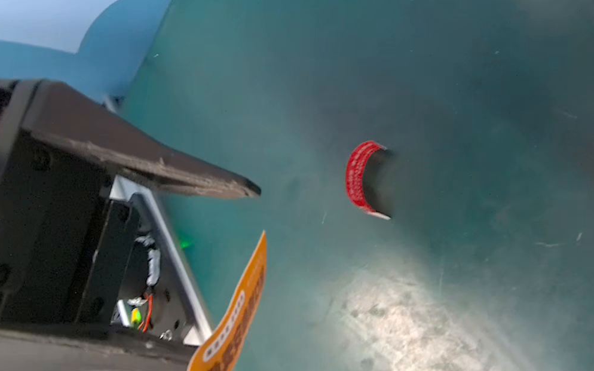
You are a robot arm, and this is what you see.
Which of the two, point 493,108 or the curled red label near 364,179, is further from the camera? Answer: curled red label near 364,179
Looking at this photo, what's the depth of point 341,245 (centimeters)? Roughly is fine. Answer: 31
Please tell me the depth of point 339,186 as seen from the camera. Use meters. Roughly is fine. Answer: 0.32
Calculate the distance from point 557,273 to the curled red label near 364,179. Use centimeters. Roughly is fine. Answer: 14
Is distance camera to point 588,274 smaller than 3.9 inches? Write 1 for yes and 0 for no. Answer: 0
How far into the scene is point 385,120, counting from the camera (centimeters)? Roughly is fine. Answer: 30
